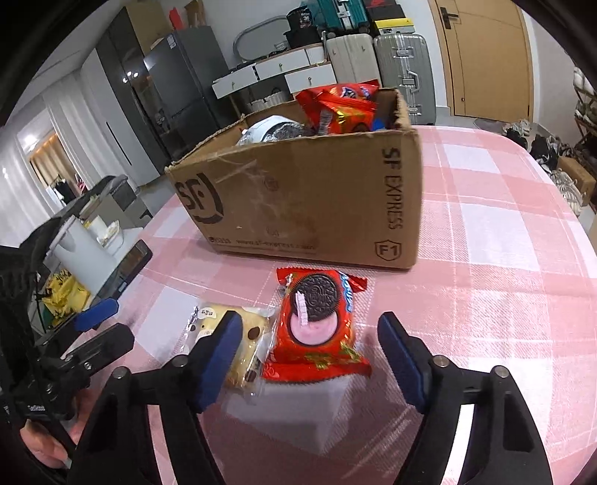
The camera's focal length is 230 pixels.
Input: Estimate the true distance between point (386, 203) and point (314, 294).
(A) 77 mm
(B) 134 mm
(C) 44 mm
(D) 25 mm
Output: (A) 77 mm
Input: From the viewpoint of this shot, is point (143, 348) under 400 mm away?
(A) No
(B) Yes
Output: (B) Yes
Input: Which is farther out, point (350, 374) or point (447, 278)?
(A) point (350, 374)
(B) point (447, 278)
Output: (B) point (447, 278)
Input: Estimate the distance that separates point (350, 374) and point (447, 278).
(A) 233 mm
(B) 110 mm
(C) 52 mm
Output: (B) 110 mm
